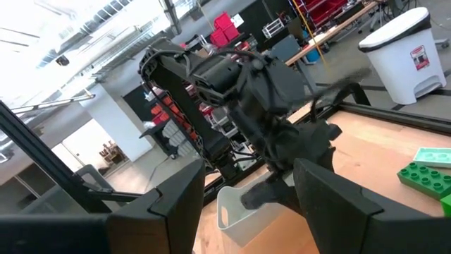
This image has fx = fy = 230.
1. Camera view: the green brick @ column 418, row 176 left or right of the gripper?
Right
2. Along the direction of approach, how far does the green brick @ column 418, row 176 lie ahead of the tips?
18.3 cm
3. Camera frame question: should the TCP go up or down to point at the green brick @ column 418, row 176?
Down
